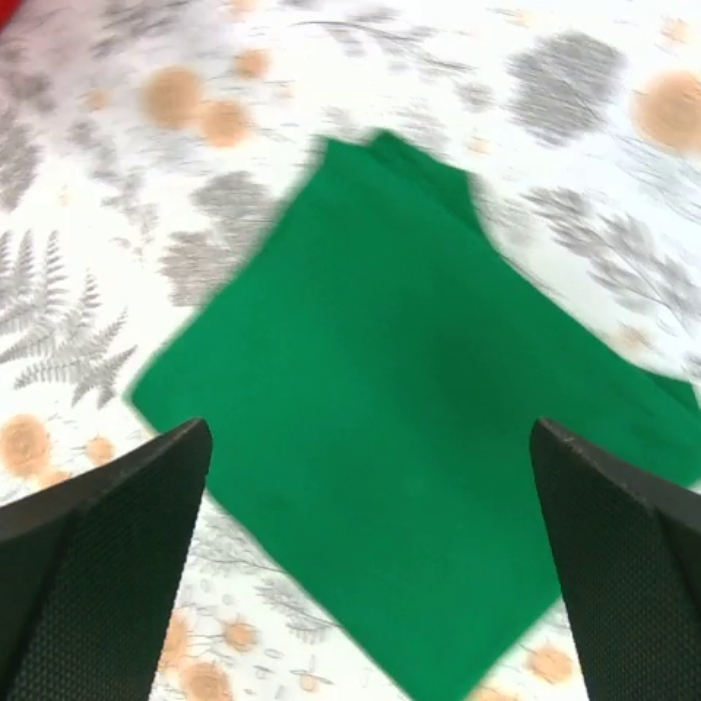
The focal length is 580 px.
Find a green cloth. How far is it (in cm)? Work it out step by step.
Position in the image: (371, 373)
Edge pixels: (271, 556), (536, 290)
Span in pixels = √((536 − 271)² + (556 − 290)²) = 375 px
Actual span ≈ 20.6 cm
Depth = focal length × actual span ÷ span in pixels = 580 × 20.6 ÷ 375 = 31.9 cm
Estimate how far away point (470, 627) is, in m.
0.30
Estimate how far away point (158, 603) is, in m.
0.12
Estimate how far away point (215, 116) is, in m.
0.34
